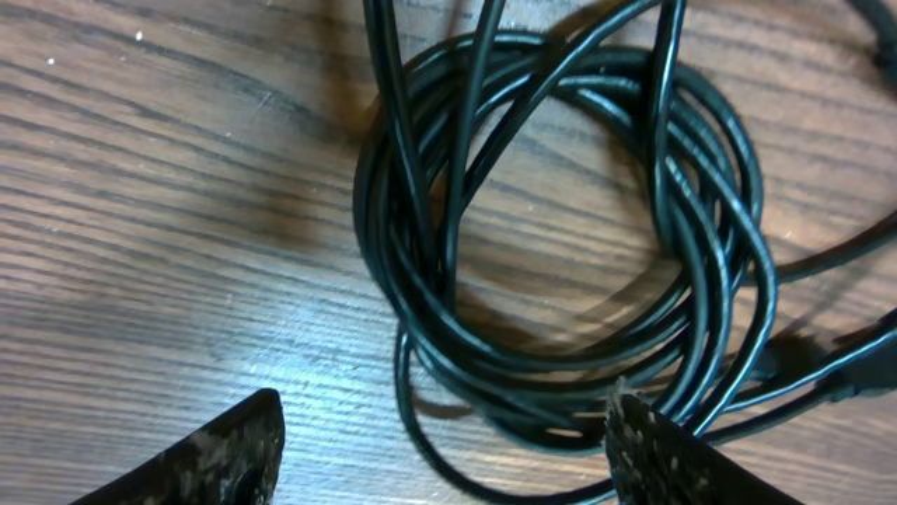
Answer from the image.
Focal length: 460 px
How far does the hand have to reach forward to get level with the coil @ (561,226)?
5.0cm.
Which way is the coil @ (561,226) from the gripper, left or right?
Right.
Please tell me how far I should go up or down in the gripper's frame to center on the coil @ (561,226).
Up by 2.2cm.
